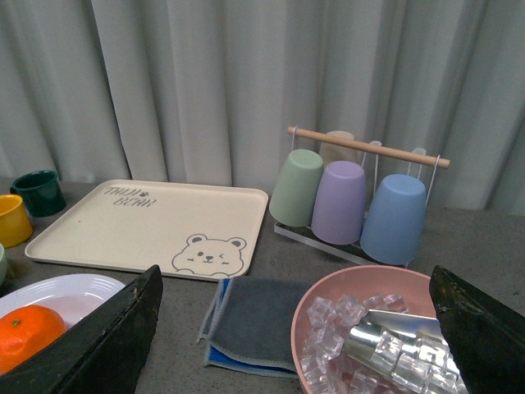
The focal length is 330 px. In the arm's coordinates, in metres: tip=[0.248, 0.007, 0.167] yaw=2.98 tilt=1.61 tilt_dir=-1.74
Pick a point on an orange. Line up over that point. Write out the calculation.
Orange: at (29, 327)
Where the gripper would land: below the picture
Gap right in the picture ≈ -0.269 m
Gap up in the picture ≈ 0.170 m
Picture right, in the arm's axes = (cos(yaw), sin(yaw)) = (cos(2.98), sin(2.98)) = (-0.987, 0.161)
Picture up, in the arm's axes = (-sin(yaw), cos(yaw)) = (-0.161, -0.987)
Move = gap right × picture right + gap up × picture up = -0.269 × (-0.987, 0.161) + 0.170 × (-0.161, -0.987) = (0.238, -0.211) m
Goal = tip + move = (0.248, 0.007) + (0.238, -0.211) = (0.486, -0.204) m
Length of the move = √(0.238² + (-0.211)²) = 0.318 m
Lined up before moving (within 0.02 m)? 0.318 ≥ 0.02, so no
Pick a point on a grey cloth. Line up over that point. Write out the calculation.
Grey cloth: at (247, 324)
Where the gripper would land: below the picture
Gap right in the picture ≈ -0.035 m
Gap up in the picture ≈ 0.211 m
Picture right, in the arm's axes = (cos(yaw), sin(yaw)) = (cos(2.98), sin(2.98)) = (-0.987, 0.161)
Picture up, in the arm's axes = (-sin(yaw), cos(yaw)) = (-0.161, -0.987)
Move = gap right × picture right + gap up × picture up = -0.035 × (-0.987, 0.161) + 0.211 × (-0.161, -0.987) = (0.001, -0.214) m
Goal = tip + move = (0.248, 0.007) + (0.001, -0.214) = (0.249, -0.207) m
Length of the move = √(0.001² + (-0.214)²) = 0.214 m
Lined up before moving (within 0.02 m)? 0.214 ≥ 0.02, so no
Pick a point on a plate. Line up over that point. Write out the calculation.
Plate: at (75, 295)
Where the gripper would land: below the picture
Gap right in the picture ≈ -0.270 m
Gap up in the picture ≈ 0.253 m
Picture right, in the arm's axes = (cos(yaw), sin(yaw)) = (cos(2.98), sin(2.98)) = (-0.987, 0.161)
Picture up, in the arm's axes = (-sin(yaw), cos(yaw)) = (-0.161, -0.987)
Move = gap right × picture right + gap up × picture up = -0.270 × (-0.987, 0.161) + 0.253 × (-0.161, -0.987) = (0.226, -0.293) m
Goal = tip + move = (0.248, 0.007) + (0.226, -0.293) = (0.474, -0.286) m
Length of the move = √(0.226² + (-0.293)²) = 0.370 m
Lined up before moving (within 0.02 m)? 0.370 ≥ 0.02, so no
